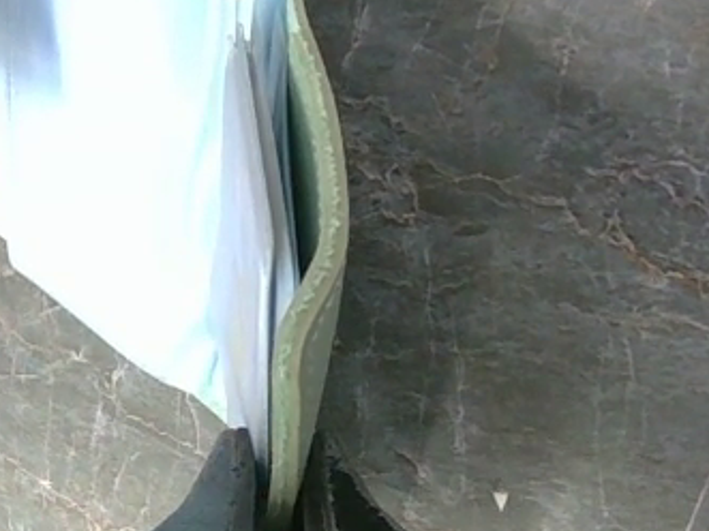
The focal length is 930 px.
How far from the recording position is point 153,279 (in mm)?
189

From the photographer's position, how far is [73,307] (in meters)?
0.212

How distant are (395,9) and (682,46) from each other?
0.165ft

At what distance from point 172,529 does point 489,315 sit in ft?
0.289

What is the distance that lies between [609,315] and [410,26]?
62 mm

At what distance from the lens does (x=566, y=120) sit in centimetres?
16.0

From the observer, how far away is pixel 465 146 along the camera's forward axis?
0.555 ft

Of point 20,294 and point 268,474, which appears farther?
point 20,294

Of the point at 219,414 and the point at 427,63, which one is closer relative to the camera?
the point at 427,63

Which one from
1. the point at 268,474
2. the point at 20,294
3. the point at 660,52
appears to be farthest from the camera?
the point at 20,294

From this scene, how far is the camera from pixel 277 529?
11.2cm

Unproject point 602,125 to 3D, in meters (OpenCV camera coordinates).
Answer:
(0.040, -0.023, 0.157)

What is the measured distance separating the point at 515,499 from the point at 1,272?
0.467 feet

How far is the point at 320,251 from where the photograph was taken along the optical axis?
0.431 ft

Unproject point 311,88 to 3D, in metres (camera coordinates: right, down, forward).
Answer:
(-0.007, -0.026, 0.142)

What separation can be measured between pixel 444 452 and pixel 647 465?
0.125 feet

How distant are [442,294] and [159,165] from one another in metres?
0.059

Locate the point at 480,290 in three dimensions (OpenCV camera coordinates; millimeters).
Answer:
(23, 5, 171)

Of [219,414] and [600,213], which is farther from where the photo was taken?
[219,414]

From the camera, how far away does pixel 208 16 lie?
0.158 metres

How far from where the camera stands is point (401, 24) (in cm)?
17.2

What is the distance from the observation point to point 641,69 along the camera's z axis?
0.153 meters

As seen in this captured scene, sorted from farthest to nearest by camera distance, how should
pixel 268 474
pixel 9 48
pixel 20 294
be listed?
1. pixel 20 294
2. pixel 9 48
3. pixel 268 474
